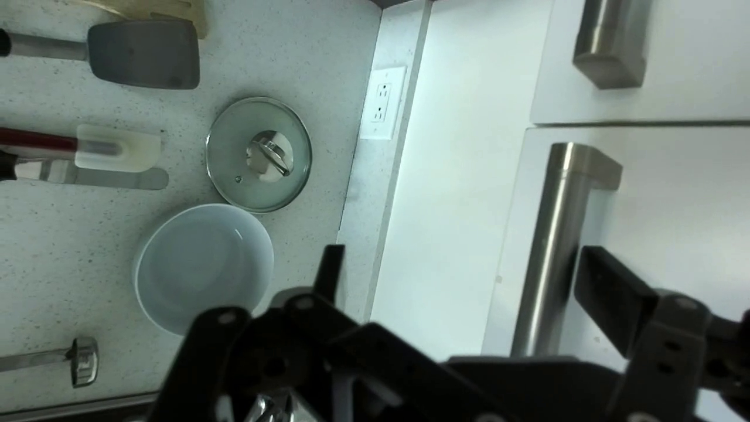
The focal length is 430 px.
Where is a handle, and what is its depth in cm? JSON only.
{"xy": [607, 56], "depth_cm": 15.1}
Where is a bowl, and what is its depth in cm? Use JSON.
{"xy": [204, 255], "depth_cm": 59.7}
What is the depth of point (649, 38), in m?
0.170
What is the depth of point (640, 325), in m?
0.123
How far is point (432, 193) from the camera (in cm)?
65.1
